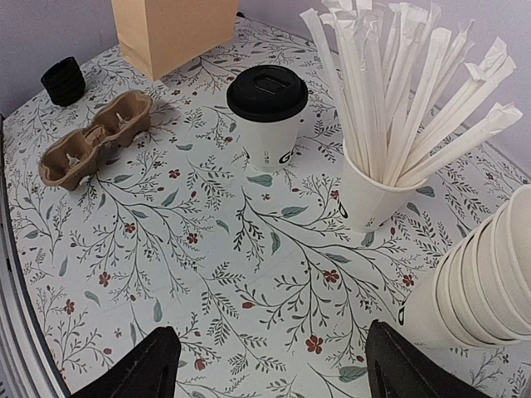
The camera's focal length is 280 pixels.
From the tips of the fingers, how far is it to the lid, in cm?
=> 24.0 cm
